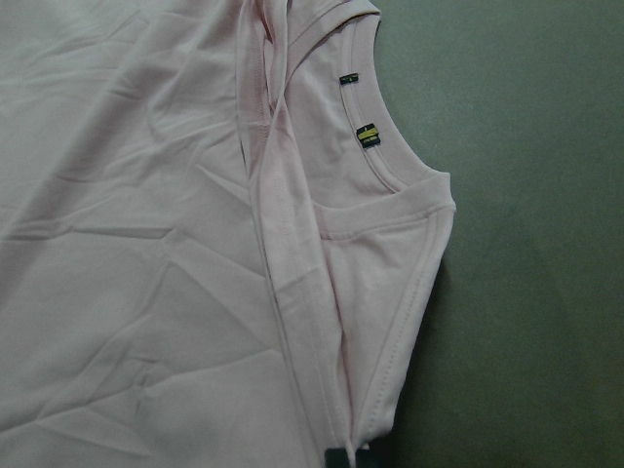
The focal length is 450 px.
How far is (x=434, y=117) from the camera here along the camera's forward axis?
27.9 centimetres

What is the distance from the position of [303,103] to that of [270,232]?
9.8 centimetres

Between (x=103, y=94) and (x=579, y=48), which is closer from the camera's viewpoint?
(x=579, y=48)

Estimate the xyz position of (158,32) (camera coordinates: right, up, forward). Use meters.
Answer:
(-0.122, 0.158, 0.356)

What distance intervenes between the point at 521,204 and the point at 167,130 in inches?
9.20

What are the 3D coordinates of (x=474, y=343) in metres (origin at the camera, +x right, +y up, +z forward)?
(0.080, -0.055, 0.225)

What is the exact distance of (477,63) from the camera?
288 millimetres

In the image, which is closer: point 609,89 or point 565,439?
point 565,439

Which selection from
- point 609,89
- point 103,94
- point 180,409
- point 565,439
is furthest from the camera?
point 103,94

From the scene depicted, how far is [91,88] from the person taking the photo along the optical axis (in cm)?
34.7

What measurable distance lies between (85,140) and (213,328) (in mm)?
177

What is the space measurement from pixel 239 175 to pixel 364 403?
0.162 meters

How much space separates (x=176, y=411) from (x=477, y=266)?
0.580ft

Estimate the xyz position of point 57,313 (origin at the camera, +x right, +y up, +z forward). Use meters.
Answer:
(-0.157, -0.050, 0.276)

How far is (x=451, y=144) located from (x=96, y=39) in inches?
11.69

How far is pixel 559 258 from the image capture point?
0.232 m

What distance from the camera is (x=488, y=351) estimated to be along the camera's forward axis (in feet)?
0.729

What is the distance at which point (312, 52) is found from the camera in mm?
318

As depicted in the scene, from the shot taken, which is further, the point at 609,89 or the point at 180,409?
the point at 609,89

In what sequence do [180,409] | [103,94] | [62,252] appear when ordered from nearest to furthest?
[180,409] < [62,252] < [103,94]

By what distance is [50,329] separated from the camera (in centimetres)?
27.2

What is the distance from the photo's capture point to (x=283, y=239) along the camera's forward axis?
25.5 cm

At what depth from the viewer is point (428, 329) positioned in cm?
23.2
